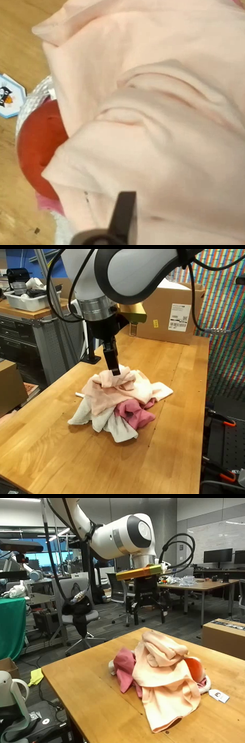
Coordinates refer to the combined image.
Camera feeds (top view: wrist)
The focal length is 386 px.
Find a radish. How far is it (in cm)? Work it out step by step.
Location: (39, 141)
Endpoints: (34, 188), (48, 100)
Size in pixels = sqrt((48 - 34)^2 + (188 - 100)^2) = 89 px
Physical size ≈ 7.0 cm
Depth = focal length * physical size / size in pixels = 386 * 7.0 / 89 = 30.4 cm
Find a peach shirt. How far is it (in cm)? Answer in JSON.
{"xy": [171, 155], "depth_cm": 20.3}
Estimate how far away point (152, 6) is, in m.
0.29
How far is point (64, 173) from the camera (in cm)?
23.7
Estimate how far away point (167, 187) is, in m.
0.21
